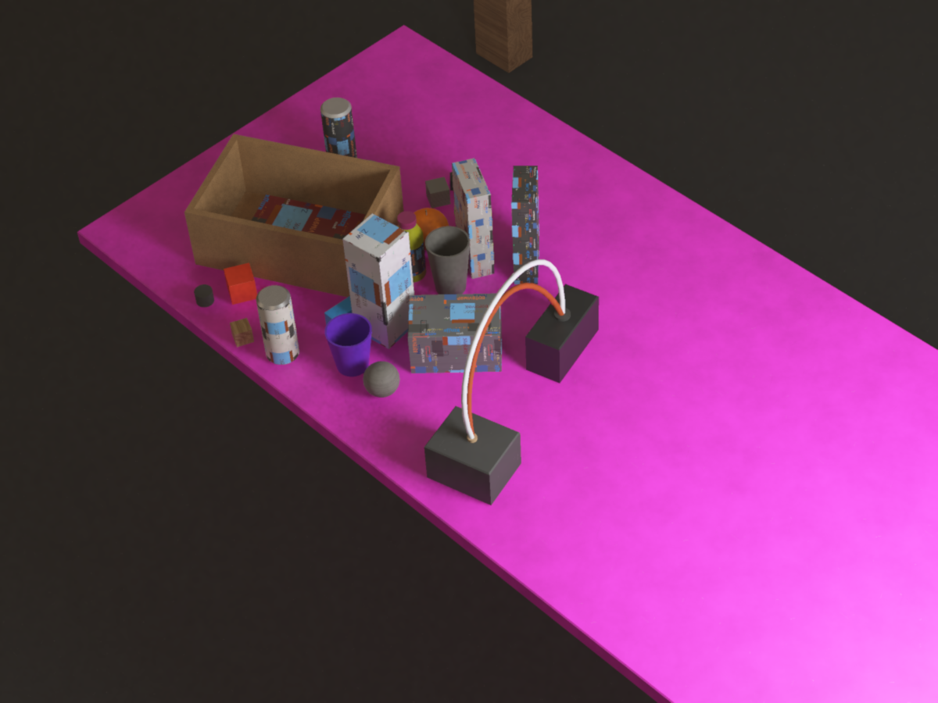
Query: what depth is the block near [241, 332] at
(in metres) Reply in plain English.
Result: The camera sees the block near [241, 332] at a depth of 2.97 m.
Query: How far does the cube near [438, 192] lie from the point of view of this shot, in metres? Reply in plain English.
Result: In this image, the depth of the cube near [438, 192] is roughly 3.17 m.
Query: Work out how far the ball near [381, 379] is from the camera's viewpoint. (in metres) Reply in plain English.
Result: The distance between the lens and the ball near [381, 379] is 2.86 m.
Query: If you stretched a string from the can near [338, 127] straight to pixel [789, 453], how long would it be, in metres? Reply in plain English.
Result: Measured in 3D, the distance from the can near [338, 127] to pixel [789, 453] is 0.96 m.
